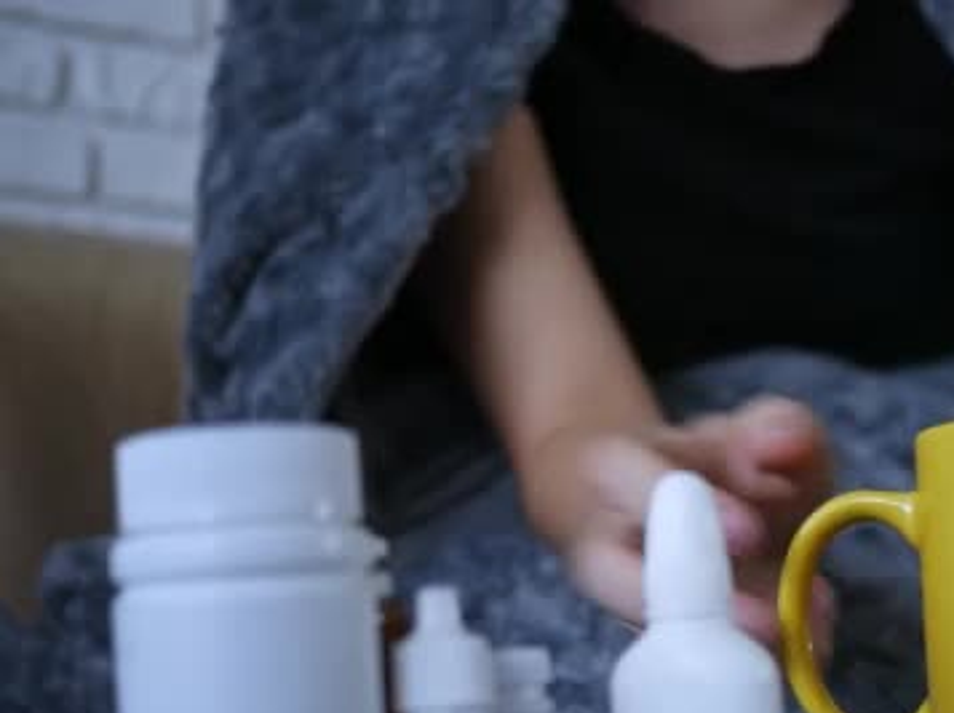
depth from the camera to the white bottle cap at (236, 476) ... 55.8 centimetres
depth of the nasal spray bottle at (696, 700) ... 61.9 centimetres
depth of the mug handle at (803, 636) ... 70.5 centimetres
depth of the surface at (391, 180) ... 95.9 centimetres
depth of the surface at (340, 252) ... 96.1 centimetres
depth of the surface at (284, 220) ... 96.8 centimetres
